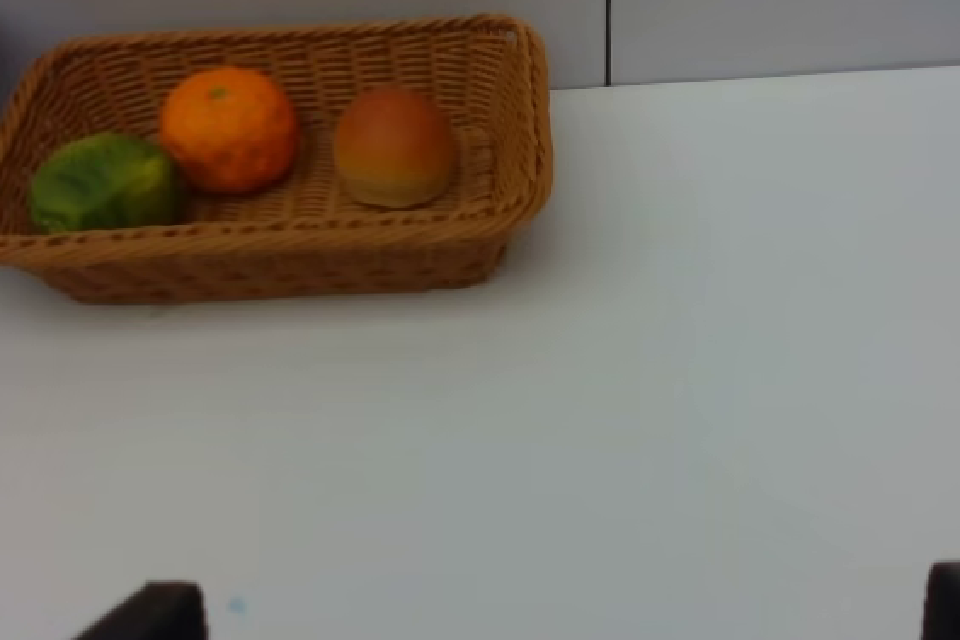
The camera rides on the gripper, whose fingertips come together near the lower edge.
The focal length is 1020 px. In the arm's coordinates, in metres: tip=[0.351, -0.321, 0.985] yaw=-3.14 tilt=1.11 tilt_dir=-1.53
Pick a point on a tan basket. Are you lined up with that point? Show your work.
Tan basket: at (276, 256)
Going straight down, the gripper lands: below the picture
Error right in the picture ≈ -0.145 m
Error up in the picture ≈ 0.319 m
Picture right, in the arm's axes = (cos(yaw), sin(yaw)) = (cos(-3.14), sin(-3.14)) = (-1.000, -0.002)
Picture up, in the arm's axes = (-sin(yaw), cos(yaw)) = (0.002, -1.000)
Move = error right * picture right + error up * picture up = -0.145 * (-1.000, -0.002) + 0.319 * (0.002, -1.000) = (0.146, -0.319) m
Goal = tip + move = (0.351, -0.321) + (0.146, -0.319) = (0.497, -0.640) m
Length of the move = sqrt(0.146^2 + (-0.319)^2) = 0.351 m
Lined up (within 0.02 m)? 0.351 >= 0.02, so no
